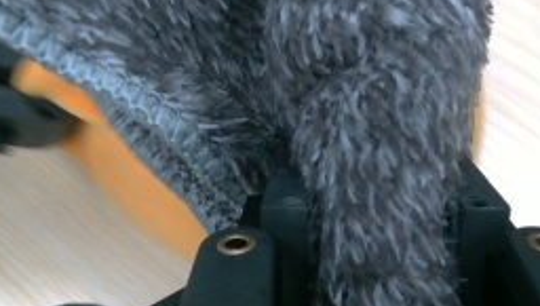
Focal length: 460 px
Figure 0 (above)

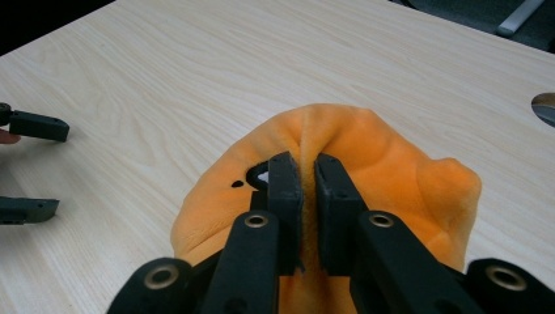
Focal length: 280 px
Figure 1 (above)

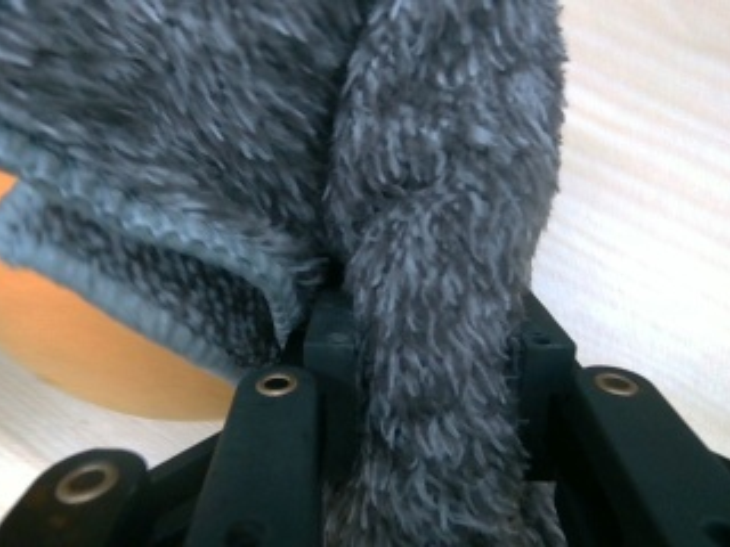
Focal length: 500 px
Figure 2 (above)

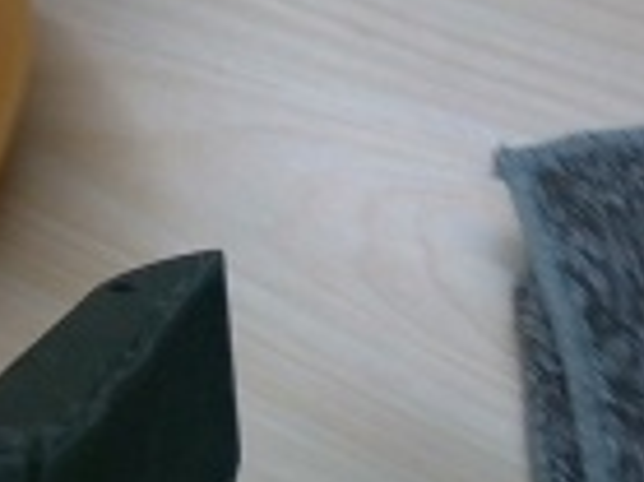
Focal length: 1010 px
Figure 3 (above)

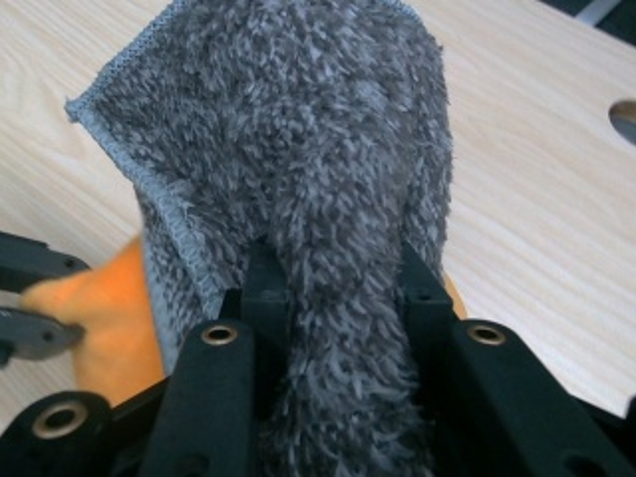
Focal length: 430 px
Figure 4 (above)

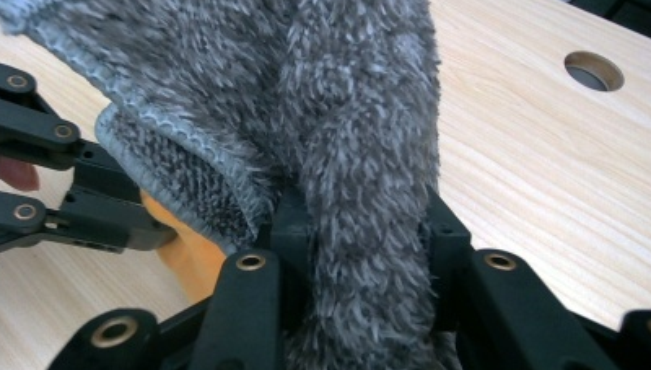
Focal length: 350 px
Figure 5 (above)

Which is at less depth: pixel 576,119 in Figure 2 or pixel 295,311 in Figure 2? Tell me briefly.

pixel 295,311 in Figure 2

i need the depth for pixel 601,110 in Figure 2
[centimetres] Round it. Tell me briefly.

Estimated at 20 centimetres.

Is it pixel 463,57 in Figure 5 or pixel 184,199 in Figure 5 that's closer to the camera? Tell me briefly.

Going with pixel 184,199 in Figure 5.

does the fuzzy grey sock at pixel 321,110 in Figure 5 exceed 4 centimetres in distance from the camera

yes

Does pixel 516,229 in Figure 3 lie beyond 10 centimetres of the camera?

yes

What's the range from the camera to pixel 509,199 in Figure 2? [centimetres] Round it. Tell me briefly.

Roughly 8 centimetres.

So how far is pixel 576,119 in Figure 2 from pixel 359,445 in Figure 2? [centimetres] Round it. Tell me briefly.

Straight line: 17 centimetres.

